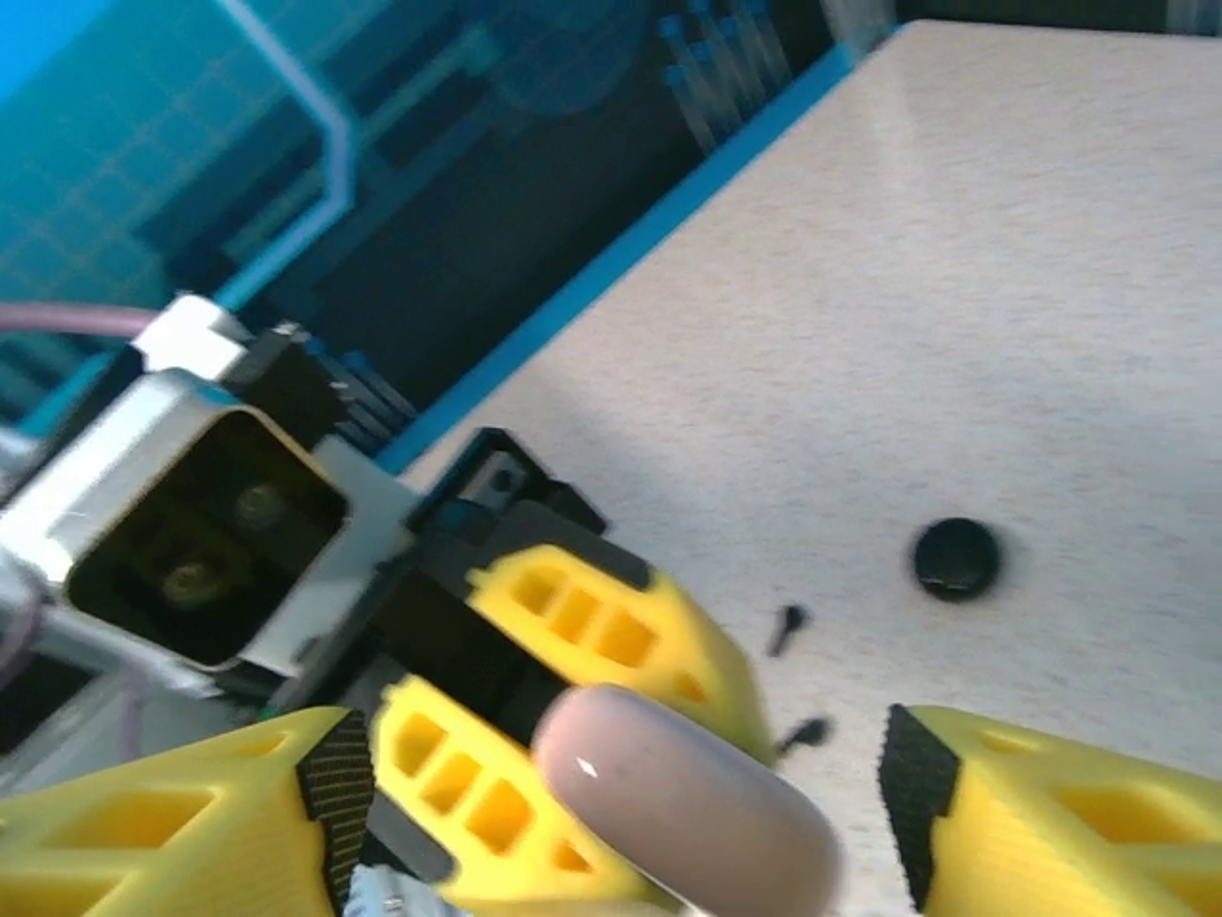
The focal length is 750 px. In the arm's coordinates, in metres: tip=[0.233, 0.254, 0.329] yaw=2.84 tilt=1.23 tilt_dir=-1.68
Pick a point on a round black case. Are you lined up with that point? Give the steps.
Round black case: pixel (955, 554)
Where the gripper would land if lowered straight down: (670, 776)
Error right in the picture ≈ 0.046 m
Error up in the picture ≈ 0.192 m
Picture right, in the arm's axes = (cos(yaw), sin(yaw)) = (cos(2.84), sin(2.84)) = (-0.955, 0.297)
Picture up, in the arm's axes = (-sin(yaw), cos(yaw)) = (-0.297, -0.955)
Move = error right · picture right + error up · picture up = 0.046 · (-0.955, 0.297) + 0.192 · (-0.297, -0.955) = (-0.101, -0.170) m
Goal = tip + move = (0.233, 0.254) + (-0.101, -0.170) = (0.132, 0.084) m
Distance to move = √((-0.101)² + (-0.170)²) = 0.198 m
Lined up (within 0.02 m)? 0.198 ≥ 0.02, so no
